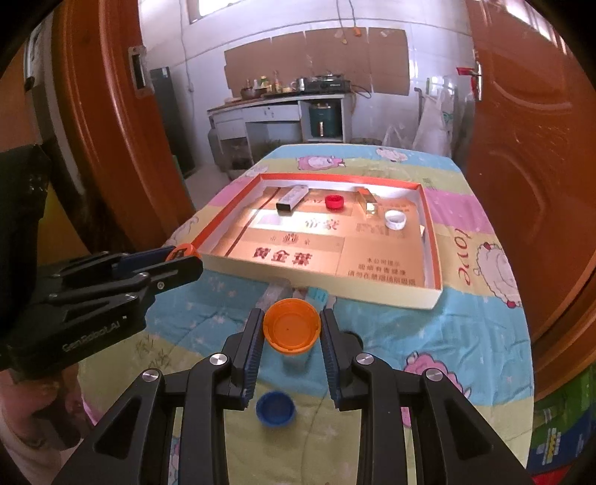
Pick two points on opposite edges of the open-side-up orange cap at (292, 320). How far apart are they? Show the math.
Physical size ≈ 3.0 cm
Opposite edges: (292, 298), (292, 354)
Size in the image = 354 - 298 = 56 px
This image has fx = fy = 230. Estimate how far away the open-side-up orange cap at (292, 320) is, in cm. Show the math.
Depth = focal length · physical size / size in the image = 230 · 3.0 / 56 = 12.3 cm
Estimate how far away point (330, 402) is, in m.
0.157
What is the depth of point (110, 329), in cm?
7.5
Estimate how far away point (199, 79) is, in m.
1.924
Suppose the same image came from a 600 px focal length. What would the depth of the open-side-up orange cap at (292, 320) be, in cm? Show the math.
Depth = focal length · physical size / size in the image = 600 · 3.0 / 56 = 32.1 cm
